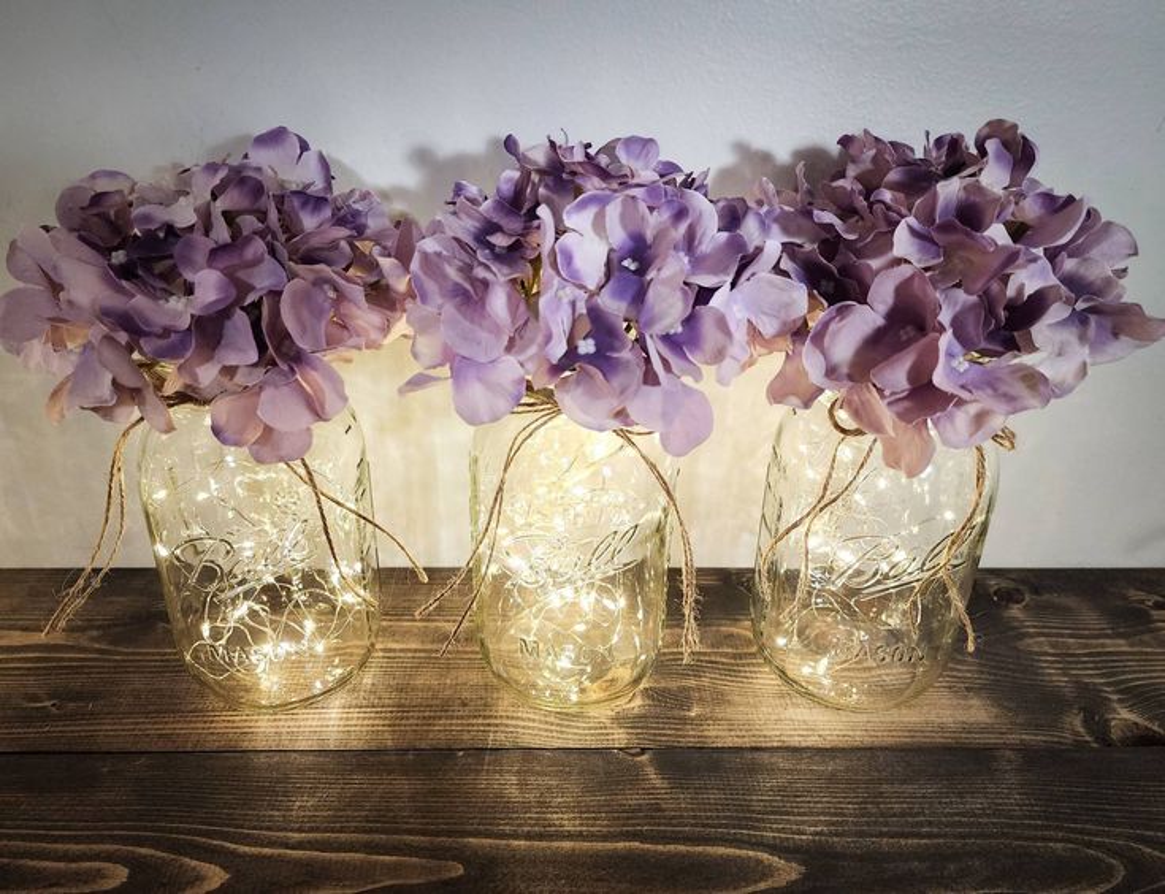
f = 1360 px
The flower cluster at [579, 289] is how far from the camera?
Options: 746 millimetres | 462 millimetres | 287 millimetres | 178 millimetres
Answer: 462 millimetres
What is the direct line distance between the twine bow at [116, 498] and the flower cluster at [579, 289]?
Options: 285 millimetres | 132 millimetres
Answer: 285 millimetres
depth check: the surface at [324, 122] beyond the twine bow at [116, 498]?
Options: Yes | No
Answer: No
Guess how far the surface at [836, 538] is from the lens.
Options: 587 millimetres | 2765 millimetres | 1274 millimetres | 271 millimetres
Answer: 587 millimetres
